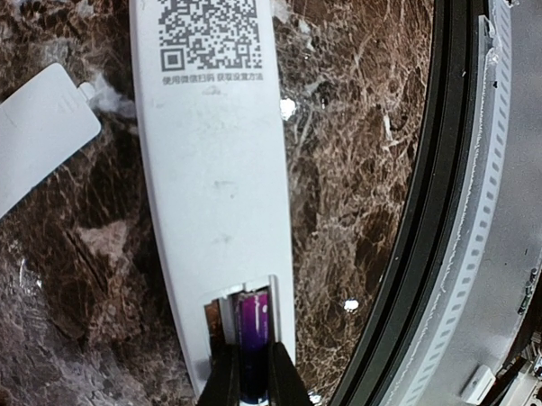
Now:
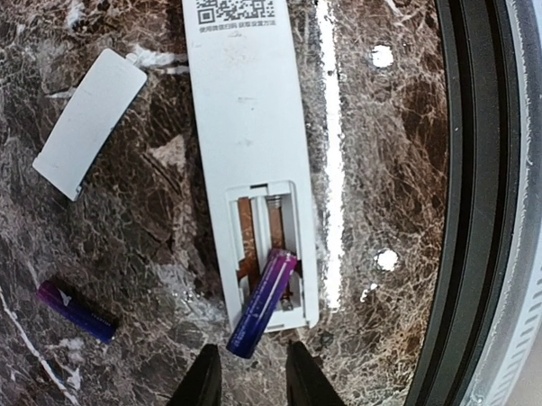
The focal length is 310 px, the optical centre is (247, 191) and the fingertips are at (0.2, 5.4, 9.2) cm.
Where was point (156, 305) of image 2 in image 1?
[54, 398]
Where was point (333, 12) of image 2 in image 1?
[336, 118]
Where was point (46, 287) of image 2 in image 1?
out of view
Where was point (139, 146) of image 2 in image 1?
[64, 219]
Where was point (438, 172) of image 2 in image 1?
[368, 296]
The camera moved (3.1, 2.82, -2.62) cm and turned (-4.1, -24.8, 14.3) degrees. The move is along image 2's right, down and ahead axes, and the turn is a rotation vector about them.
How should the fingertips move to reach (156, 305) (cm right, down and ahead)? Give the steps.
In image 1: (54, 398)
Lens distortion: too large to triangulate
Estimated depth ≈ 13.0 cm
Right of the camera ≈ -4.1 cm
Down from the camera ≈ 5.2 cm
Offset = (right, down, depth) - fingertips = (-4.1, 5.2, 13.0) - (0.2, 5.4, 9.2) = (-4.3, -0.2, 3.8) cm
Would closing now pinch that exact spot? no
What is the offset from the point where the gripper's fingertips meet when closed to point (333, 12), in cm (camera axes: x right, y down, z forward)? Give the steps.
In image 1: (336, 118)
Lens distortion: large, but it has little effect on this depth
With the camera's turn undone = (336, 118) rotated by (4.1, 24.8, -14.3) degrees = (485, 27)
Parallax in x = 485 - 333 = 152 px
Pixels from centre = 485 - 247 = 238 px
Depth = (focal length * move right - pixels from centre * move ahead) / parallax = (310 * 3.1 - 238 * (-2.62)) / 152 = (961 - (-623.56)) / 152 = 1584.56 / 152 = 10.4 cm
Right of the camera ≈ 3.4 cm
Down from the camera ≈ -7.0 cm
Offset = (right, down, depth) - fingertips = (3.4, -7.0, 10.4) - (0.2, 5.4, 9.2) = (3.2, -12.4, 1.2) cm
Would closing now pinch that exact spot? no
